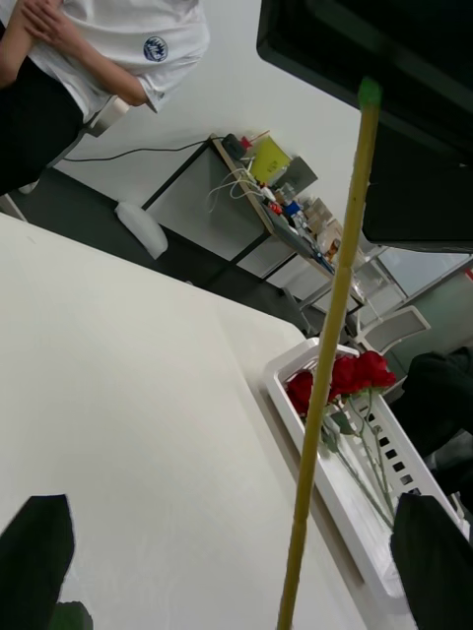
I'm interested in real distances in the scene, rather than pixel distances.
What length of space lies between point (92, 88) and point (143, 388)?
39.50 inches

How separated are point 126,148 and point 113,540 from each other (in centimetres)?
200.5

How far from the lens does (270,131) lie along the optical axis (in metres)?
2.232

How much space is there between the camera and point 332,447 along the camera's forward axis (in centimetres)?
68.2

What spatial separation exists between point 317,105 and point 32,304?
2.311 m

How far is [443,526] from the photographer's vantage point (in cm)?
8.9

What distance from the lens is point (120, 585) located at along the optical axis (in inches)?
10.67

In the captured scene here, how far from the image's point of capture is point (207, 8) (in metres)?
1.598

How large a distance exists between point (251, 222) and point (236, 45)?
1.209 m

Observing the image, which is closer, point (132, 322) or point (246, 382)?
point (132, 322)

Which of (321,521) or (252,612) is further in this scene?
(321,521)

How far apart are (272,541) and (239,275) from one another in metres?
2.881

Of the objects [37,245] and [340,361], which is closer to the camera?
[37,245]

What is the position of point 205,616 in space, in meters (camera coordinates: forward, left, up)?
(0.306, 0.023, -0.242)

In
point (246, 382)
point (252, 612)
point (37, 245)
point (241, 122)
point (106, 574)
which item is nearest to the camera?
point (106, 574)

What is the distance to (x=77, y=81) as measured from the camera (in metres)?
1.021

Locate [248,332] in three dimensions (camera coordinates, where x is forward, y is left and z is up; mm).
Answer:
(744, -28, -33)

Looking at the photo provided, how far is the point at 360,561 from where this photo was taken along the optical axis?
1.626ft

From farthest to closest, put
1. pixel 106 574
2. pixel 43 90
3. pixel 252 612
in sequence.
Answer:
pixel 43 90 > pixel 252 612 > pixel 106 574

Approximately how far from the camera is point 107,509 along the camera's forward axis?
299mm

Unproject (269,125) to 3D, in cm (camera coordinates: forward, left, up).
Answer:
(219.8, -20.0, 108.7)

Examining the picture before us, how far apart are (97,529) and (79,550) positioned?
2.0 centimetres

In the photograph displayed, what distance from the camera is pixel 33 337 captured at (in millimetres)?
345
